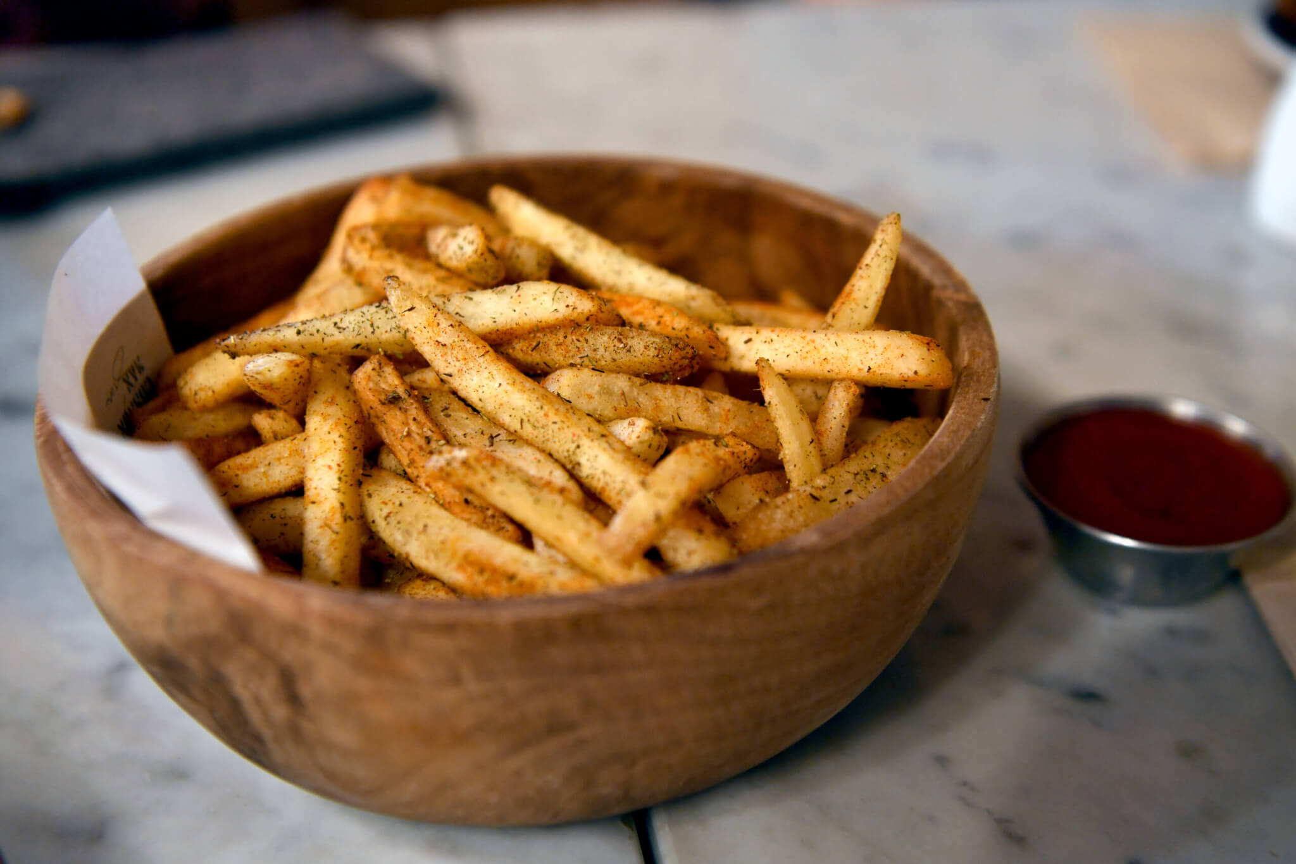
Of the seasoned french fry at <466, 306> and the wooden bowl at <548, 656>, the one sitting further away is the seasoned french fry.
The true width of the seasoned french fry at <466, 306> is 1.3 cm.
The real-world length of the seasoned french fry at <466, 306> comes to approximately 8.4 cm.
